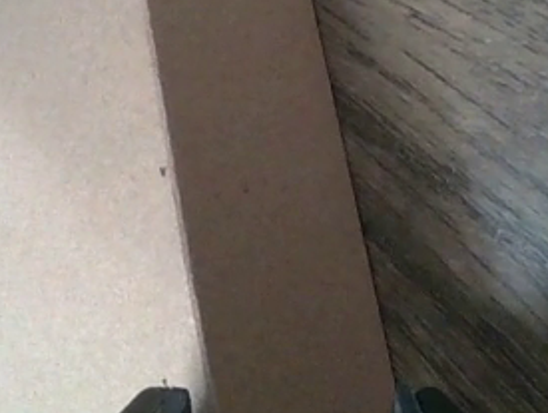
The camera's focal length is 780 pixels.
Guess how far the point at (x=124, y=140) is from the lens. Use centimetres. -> ~10.7 cm
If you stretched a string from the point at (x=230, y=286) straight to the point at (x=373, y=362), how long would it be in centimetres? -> ~2.3 cm
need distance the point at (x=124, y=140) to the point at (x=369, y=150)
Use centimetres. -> ~3.5 cm
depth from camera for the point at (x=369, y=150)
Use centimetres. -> ~11.4 cm
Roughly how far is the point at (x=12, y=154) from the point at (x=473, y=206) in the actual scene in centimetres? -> ~8.6 cm
